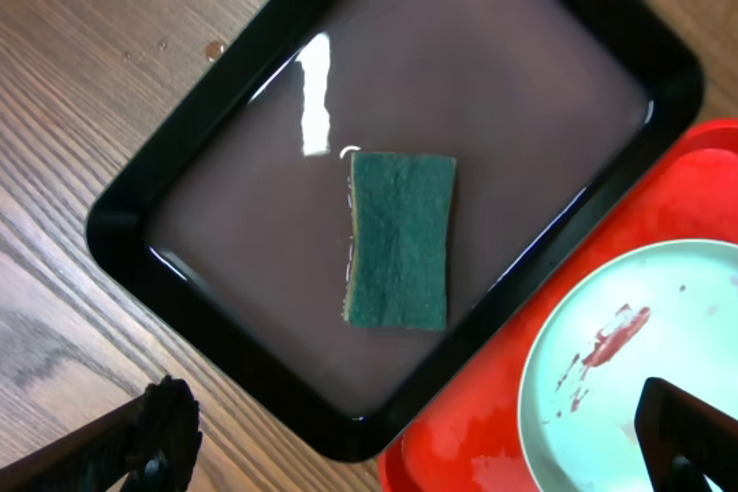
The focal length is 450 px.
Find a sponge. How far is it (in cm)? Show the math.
Pixel: (403, 183)
Edge pixels: (394, 326), (403, 154)
Apparent size = sqrt((403 - 394)**2 + (326 - 154)**2) = 172 px
True size ~ 8.8 cm
Distance from the camera = focal length * true size / apparent size = 450 * 8.8 / 172 = 23.0 cm
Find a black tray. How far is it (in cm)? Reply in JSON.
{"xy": [645, 48], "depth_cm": 22.5}
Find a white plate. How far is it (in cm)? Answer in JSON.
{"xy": [712, 320], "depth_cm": 25.9}
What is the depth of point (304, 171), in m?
0.246
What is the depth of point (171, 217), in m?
0.245
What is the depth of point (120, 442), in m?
0.073
